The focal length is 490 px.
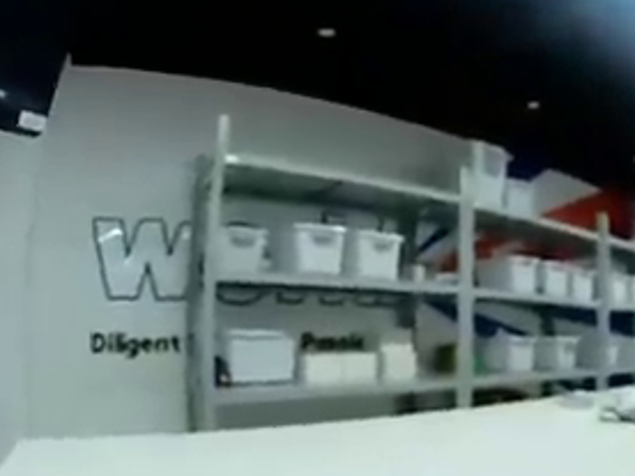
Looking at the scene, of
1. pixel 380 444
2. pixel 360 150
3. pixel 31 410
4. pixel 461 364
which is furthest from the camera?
pixel 360 150

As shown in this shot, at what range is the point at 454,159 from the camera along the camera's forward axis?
130.80 inches

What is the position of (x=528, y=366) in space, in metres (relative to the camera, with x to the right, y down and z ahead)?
(1.492, 0.897, 3.163)

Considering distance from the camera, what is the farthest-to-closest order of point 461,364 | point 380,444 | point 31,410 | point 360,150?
1. point 360,150
2. point 461,364
3. point 31,410
4. point 380,444

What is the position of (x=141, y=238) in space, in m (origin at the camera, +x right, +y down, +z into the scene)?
(-1.040, -0.040, 2.765)

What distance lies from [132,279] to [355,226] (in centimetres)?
150.5

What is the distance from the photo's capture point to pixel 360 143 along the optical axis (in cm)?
357.4

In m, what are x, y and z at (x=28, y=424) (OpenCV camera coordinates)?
(-1.638, 0.869, 2.200)

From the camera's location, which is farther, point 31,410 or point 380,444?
point 31,410

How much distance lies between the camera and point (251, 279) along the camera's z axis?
237.4 centimetres

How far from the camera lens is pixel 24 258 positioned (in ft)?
7.578

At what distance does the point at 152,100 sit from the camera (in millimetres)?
2920

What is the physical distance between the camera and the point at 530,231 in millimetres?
3485

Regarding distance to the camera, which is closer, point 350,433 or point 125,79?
point 350,433

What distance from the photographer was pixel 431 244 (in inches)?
140.34

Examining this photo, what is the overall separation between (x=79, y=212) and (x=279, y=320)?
55.67 inches

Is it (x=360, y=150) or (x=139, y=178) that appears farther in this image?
(x=360, y=150)

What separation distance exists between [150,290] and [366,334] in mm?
1467

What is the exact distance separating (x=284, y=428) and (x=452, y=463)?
500mm

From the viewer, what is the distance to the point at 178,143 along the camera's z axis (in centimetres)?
295.5

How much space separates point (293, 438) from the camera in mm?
1059

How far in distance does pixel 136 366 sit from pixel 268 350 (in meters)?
0.800

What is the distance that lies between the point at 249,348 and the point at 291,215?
0.970 m
